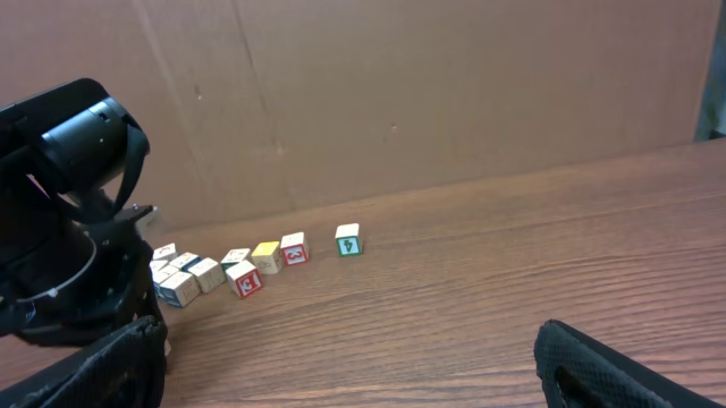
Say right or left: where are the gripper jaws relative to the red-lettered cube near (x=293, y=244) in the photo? Right
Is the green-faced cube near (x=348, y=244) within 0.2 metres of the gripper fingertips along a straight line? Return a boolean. False
